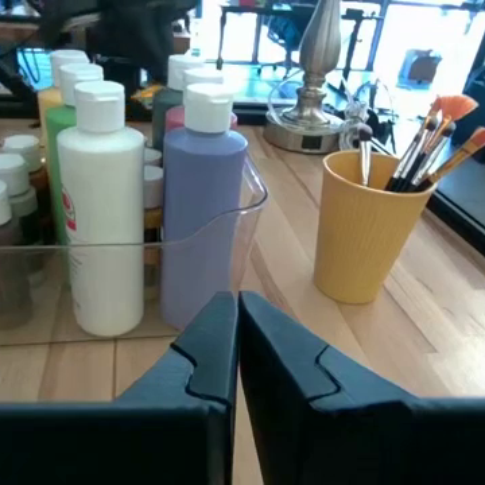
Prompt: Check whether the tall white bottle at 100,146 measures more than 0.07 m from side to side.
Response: nope

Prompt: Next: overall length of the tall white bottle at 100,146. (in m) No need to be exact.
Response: 0.16 m

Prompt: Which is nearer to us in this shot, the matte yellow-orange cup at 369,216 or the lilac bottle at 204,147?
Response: the lilac bottle

